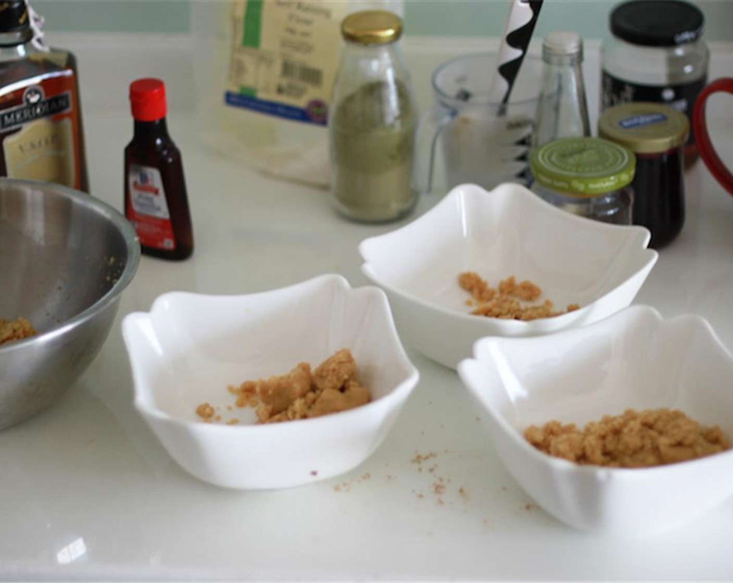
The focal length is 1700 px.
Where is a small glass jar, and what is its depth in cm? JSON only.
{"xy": [372, 122], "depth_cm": 101.8}
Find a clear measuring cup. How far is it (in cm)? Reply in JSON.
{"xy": [476, 126], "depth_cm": 104.5}
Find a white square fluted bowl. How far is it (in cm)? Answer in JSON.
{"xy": [497, 256], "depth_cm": 99.0}
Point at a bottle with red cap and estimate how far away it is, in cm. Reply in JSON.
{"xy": [155, 178], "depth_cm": 98.4}
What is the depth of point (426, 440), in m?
0.875
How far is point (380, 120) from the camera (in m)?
1.019
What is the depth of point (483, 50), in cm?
114.2
